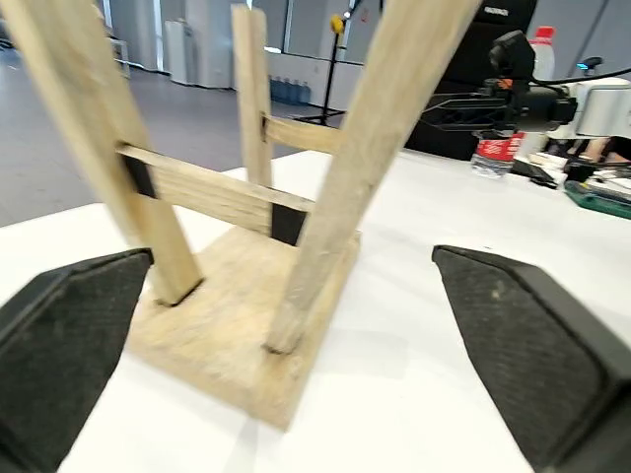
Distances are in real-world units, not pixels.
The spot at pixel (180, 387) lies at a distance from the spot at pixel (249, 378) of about two inches.
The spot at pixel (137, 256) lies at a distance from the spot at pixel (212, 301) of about six inches.
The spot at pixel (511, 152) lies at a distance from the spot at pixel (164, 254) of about thirty-two inches.
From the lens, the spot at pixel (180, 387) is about seven inches away.
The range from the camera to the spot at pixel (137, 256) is four inches.
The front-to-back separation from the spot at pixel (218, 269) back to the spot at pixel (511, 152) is eighteen inches.
